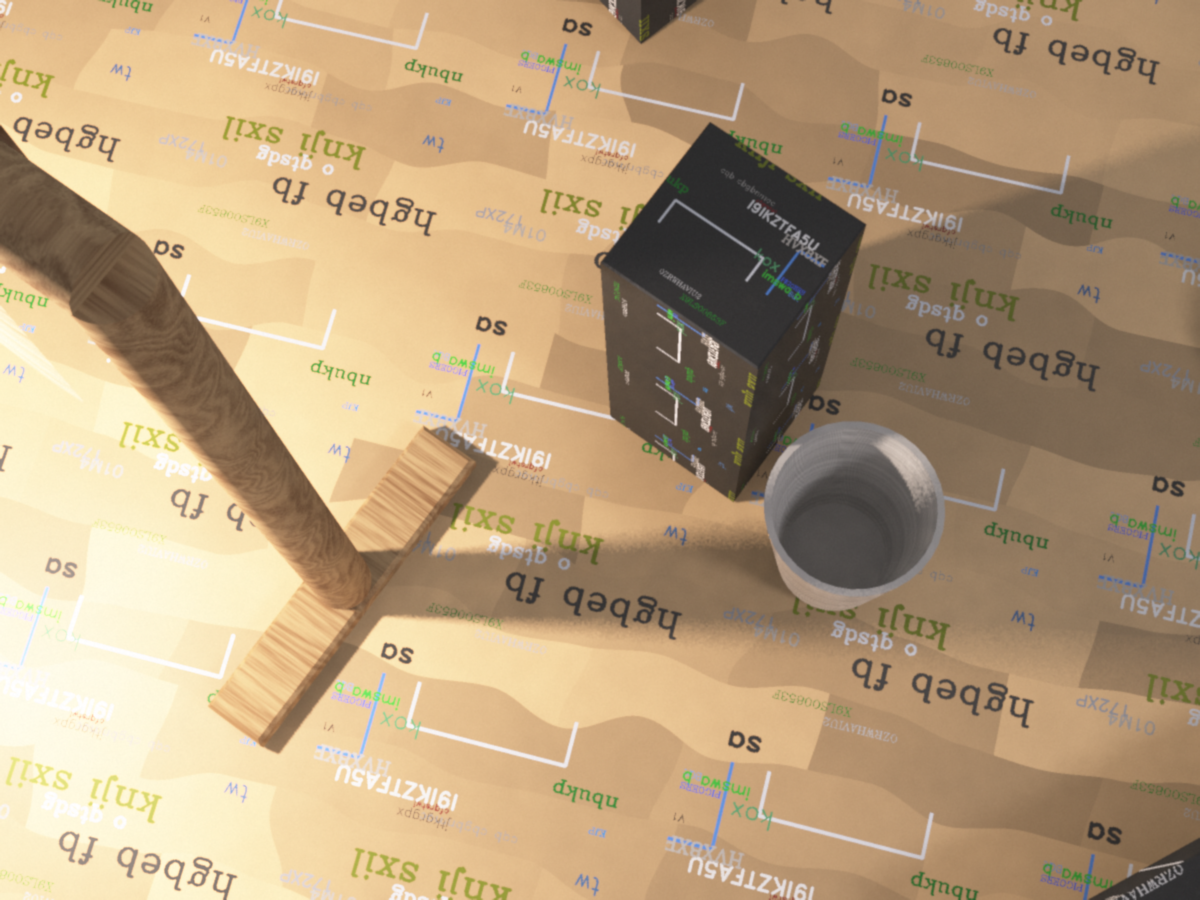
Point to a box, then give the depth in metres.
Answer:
(724, 308), 0.684 metres

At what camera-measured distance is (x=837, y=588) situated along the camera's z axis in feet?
2.51

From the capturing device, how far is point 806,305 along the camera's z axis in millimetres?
685

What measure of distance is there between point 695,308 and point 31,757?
38.2 cm

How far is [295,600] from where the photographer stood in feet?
2.79

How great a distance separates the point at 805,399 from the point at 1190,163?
0.742 ft

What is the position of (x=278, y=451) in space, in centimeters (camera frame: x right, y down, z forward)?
(-10.9, 0.1, 63.7)

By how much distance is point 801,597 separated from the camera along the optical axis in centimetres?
84.4

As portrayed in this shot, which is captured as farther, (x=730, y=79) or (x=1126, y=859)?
(x=730, y=79)

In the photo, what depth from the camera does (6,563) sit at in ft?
2.85

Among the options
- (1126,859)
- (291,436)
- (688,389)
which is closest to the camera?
(688,389)

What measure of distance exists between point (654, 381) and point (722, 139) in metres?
0.12

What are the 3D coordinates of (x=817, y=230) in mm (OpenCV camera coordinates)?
(80, -80, 691)

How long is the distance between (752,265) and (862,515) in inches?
8.26

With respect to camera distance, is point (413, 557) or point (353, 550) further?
point (413, 557)

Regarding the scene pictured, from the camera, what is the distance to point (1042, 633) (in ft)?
2.79

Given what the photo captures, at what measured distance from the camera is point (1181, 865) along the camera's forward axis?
2.472 feet

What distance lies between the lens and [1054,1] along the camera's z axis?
3.063 ft
